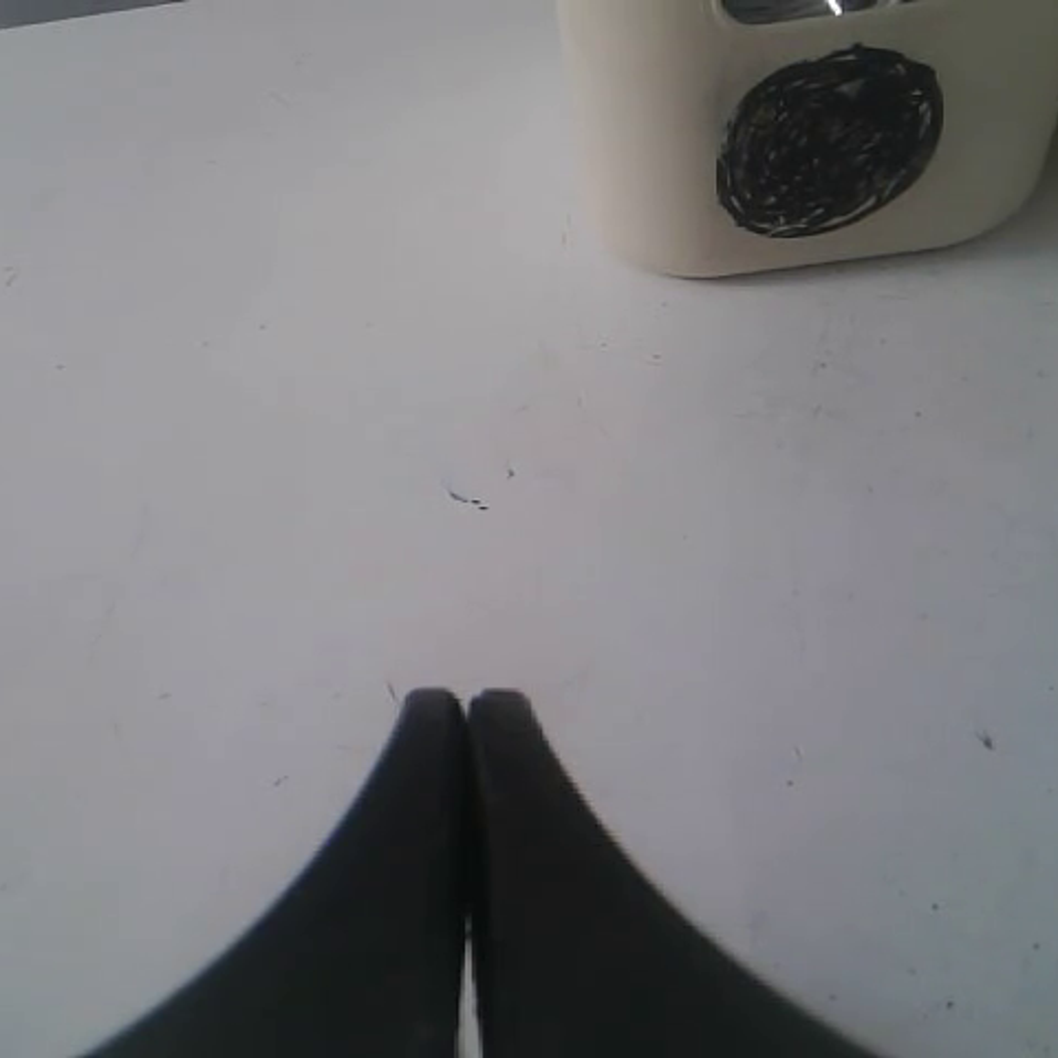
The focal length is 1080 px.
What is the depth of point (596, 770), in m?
0.25
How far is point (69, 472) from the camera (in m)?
0.36
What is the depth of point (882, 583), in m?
0.28
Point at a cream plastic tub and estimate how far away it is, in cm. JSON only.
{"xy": [887, 131], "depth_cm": 32.6}
